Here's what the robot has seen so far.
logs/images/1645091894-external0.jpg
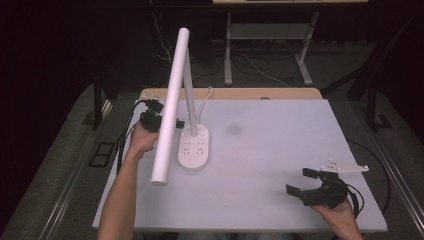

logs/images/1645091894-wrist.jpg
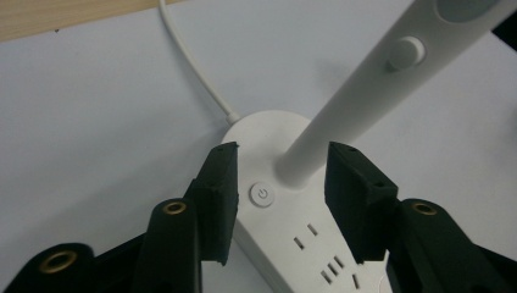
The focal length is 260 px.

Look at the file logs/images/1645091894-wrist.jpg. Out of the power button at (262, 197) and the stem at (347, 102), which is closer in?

the stem

